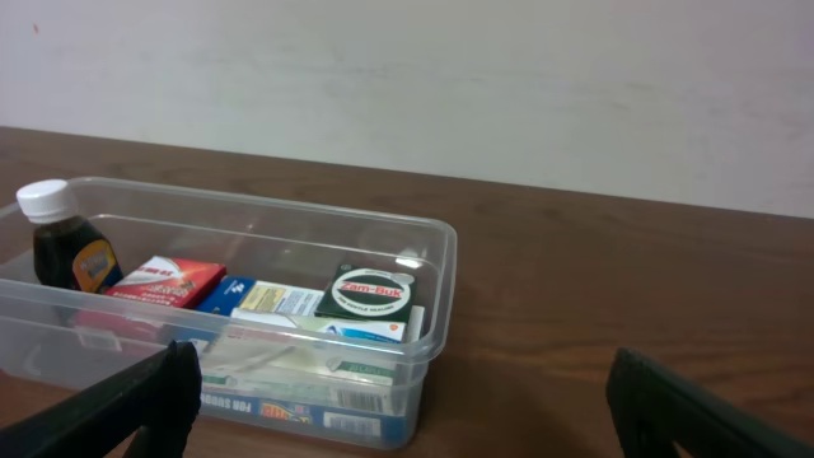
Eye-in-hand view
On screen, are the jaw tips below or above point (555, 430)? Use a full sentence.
The jaw tips appear above point (555, 430) in the photo.

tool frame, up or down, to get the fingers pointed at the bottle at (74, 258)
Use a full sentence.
For pointing at the bottle at (74, 258), the required vertical shift in gripper coordinates is down.

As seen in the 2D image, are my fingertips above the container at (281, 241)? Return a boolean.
False.

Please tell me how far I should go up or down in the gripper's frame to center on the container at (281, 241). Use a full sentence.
For the arm to point straight at the container at (281, 241), its up/down shift in the tool frame is 8.1 cm down.

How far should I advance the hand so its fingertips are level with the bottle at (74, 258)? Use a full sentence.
Moving straight along its axis, the tool tip reaches the level of the bottle at (74, 258) after 19.3 cm.

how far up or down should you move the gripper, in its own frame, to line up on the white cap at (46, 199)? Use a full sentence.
The up/down offset of the white cap at (46, 199) from the tool axis, in the tool frame, is 2.9 cm down.

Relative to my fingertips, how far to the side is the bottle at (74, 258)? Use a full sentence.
The TCP must translate sideways to align with the bottle at (74, 258), by 24.6 cm left.

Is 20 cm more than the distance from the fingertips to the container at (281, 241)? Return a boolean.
False

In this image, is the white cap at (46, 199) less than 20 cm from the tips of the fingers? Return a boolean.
False

